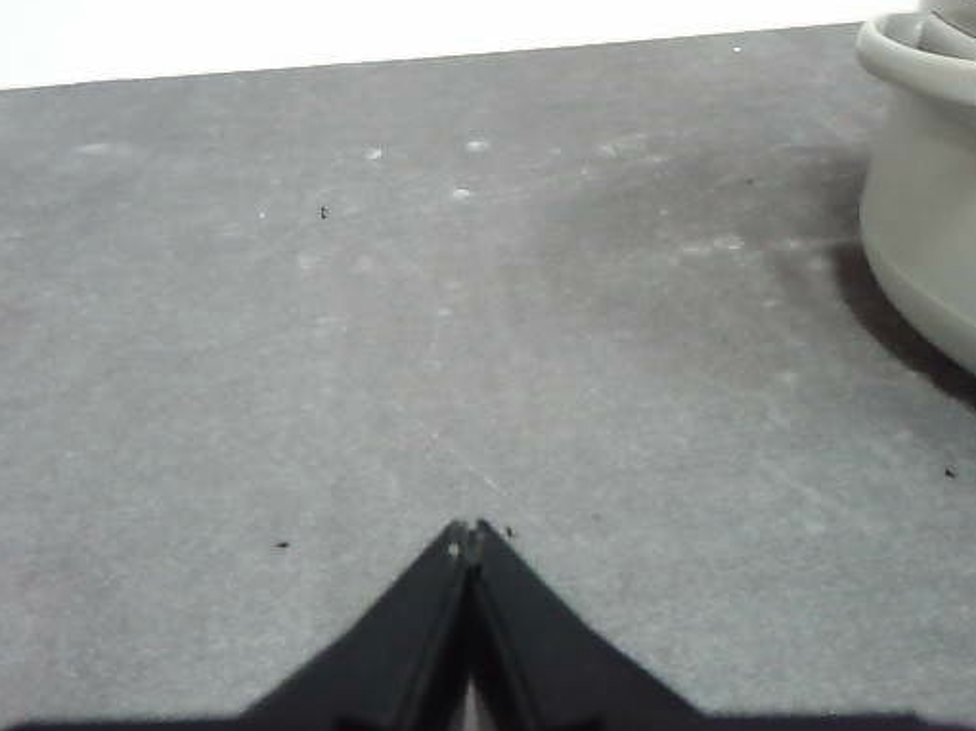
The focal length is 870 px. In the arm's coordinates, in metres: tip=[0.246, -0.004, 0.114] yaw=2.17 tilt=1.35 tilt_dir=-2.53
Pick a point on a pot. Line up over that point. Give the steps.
Pot: at (965, 182)
Where the gripper would land: below the picture
Offset right in the picture ≈ 0.157 m
Offset up in the picture ≈ 0.182 m
Picture right, in the arm's axes = (cos(yaw), sin(yaw)) = (cos(2.17), sin(2.17)) = (-0.564, 0.826)
Picture up, in the arm's axes = (-sin(yaw), cos(yaw)) = (-0.826, -0.564)
Move = offset right × picture right + offset up × picture up = 0.157 × (-0.564, 0.826) + 0.182 × (-0.826, -0.564) = (-0.239, 0.027) m
Goal = tip + move = (0.246, -0.004) + (-0.239, 0.027) = (0.007, 0.023) m
Distance to move = √((-0.239)² + 0.027²) = 0.241 m
Lined up before moving (within 0.02 m)? 0.241 ≥ 0.02, so no
